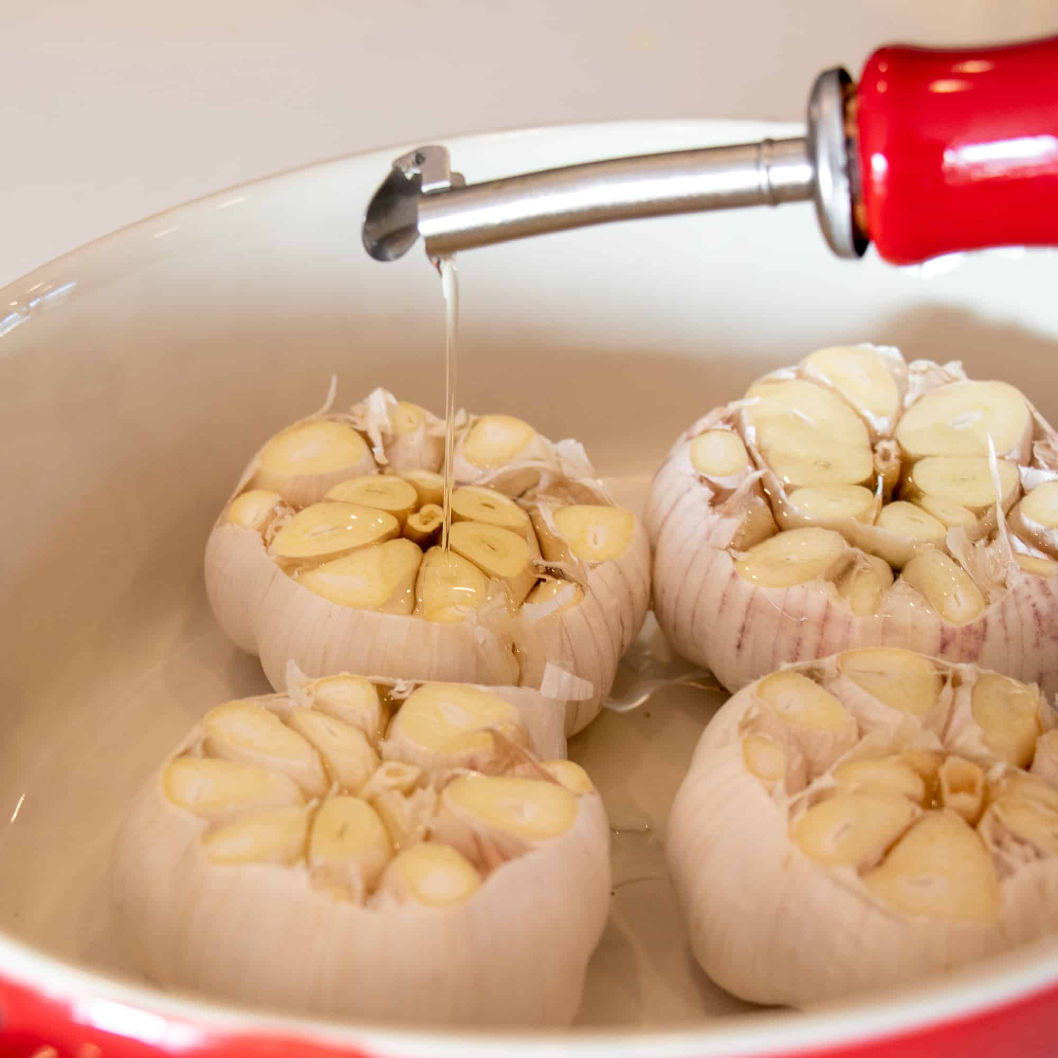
Input: How far away from the viewer does the garlic clove near x=226, y=786 sit? [centimetres] Number only.
Output: 26
Input: What's the overall length of the stream of olive oil? [centimetres] Number only.
Output: 5
Input: Which has the lower depth value, the metal pour spout near x=621, y=188 or the stream of olive oil?
Output: metal pour spout
Input: Estimate the distance that separates the metal pour spout near x=621, y=188 and the garlic clove near x=226, y=786. [centimetres] Number only.
Output: 9
